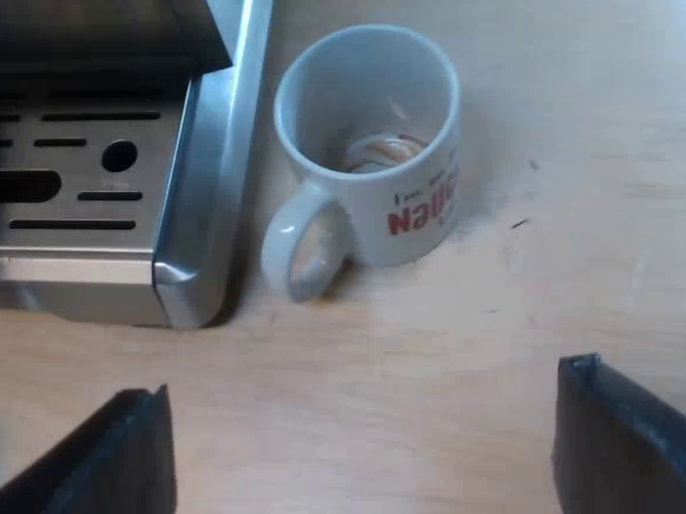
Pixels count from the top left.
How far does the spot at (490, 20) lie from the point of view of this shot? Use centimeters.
The depth is 44.3 cm.

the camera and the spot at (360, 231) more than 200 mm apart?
yep

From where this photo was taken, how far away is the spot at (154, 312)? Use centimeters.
I'd say 36.6 cm.

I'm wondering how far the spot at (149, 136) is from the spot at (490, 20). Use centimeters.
Around 21.8 cm, point to point.

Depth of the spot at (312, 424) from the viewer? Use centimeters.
The spot at (312, 424) sits about 35.9 cm away.

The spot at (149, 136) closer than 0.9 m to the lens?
yep

